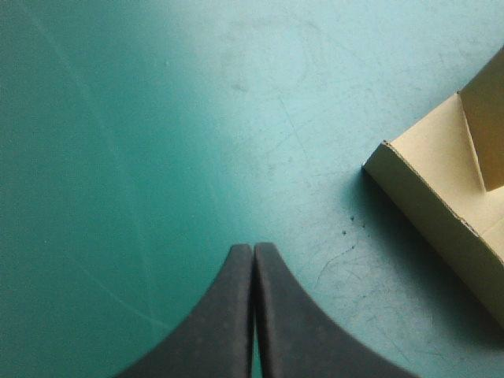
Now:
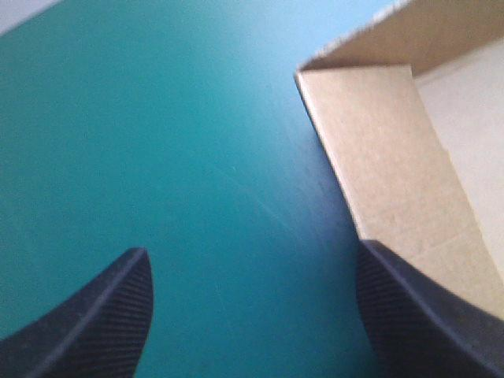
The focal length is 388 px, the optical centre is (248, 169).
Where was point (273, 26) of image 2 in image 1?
out of view
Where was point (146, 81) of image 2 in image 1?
out of view
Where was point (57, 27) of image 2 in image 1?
out of view
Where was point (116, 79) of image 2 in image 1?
out of view
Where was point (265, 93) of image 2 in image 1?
out of view
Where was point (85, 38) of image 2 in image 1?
out of view
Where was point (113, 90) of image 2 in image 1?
out of view
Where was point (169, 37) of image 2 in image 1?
out of view
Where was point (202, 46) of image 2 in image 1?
out of view
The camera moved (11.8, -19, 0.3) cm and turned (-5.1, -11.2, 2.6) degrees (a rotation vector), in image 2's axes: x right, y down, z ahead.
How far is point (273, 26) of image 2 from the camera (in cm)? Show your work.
Same point in image 1: out of view, so can't triangulate
Depth ~ 33.7 cm
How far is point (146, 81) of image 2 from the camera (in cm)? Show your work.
Same point in image 1: out of view, so can't triangulate
Depth ~ 36.4 cm
